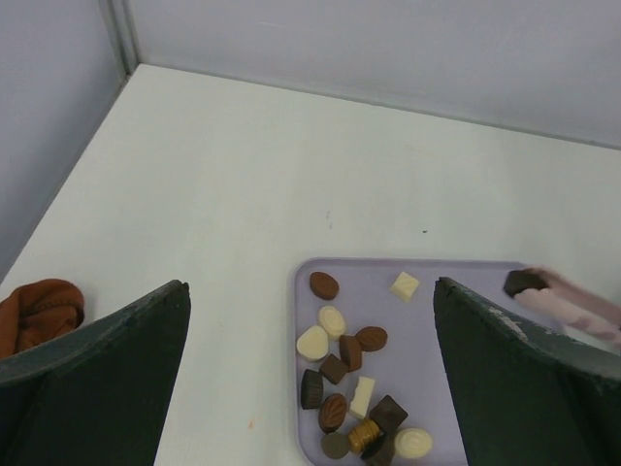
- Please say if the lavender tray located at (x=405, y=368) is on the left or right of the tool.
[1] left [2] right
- 2
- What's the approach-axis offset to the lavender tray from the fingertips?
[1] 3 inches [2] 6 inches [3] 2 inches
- 1
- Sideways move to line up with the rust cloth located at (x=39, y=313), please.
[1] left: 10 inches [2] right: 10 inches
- 1
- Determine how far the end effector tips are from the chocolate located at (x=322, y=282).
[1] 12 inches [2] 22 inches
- 1
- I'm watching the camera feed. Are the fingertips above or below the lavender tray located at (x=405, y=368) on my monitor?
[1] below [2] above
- 2
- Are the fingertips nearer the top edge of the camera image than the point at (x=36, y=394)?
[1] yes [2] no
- 1
